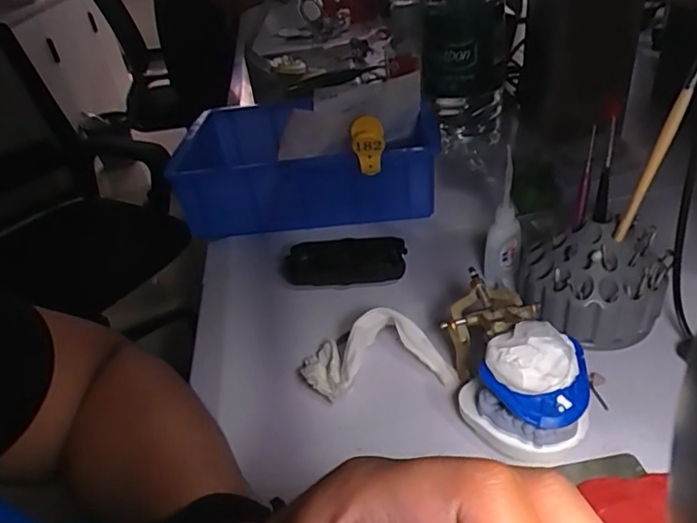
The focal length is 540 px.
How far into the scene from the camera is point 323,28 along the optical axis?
1.319 m

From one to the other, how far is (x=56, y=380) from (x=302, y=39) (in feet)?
4.077

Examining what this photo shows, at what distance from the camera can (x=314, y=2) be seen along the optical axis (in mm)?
1226

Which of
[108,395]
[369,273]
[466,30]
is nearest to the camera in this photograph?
[108,395]

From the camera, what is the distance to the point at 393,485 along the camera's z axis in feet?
0.478

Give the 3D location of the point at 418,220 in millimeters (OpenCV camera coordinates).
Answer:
(77, -45, 591)

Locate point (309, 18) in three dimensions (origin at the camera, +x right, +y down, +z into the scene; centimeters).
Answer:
(-9.3, -57.8, 127.9)

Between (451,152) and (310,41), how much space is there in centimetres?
80.0

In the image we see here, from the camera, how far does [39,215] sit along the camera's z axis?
1474 mm

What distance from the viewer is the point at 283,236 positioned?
0.604 m

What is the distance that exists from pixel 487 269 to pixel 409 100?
0.231m

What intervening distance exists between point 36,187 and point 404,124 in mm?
1242

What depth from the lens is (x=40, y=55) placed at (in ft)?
7.727

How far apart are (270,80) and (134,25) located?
1.319 metres

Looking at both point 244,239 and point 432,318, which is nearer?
point 432,318

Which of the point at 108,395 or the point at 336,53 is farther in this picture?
the point at 336,53

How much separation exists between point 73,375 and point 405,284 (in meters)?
0.280

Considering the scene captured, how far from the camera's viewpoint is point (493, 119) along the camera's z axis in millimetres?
691

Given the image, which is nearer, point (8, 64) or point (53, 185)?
point (8, 64)

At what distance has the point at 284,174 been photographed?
22.08 inches

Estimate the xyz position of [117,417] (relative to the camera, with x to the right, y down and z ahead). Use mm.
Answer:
(-140, 94, 324)

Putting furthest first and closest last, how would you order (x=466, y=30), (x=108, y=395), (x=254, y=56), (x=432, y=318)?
(x=254, y=56)
(x=466, y=30)
(x=432, y=318)
(x=108, y=395)

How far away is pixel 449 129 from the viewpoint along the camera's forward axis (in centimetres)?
70.4
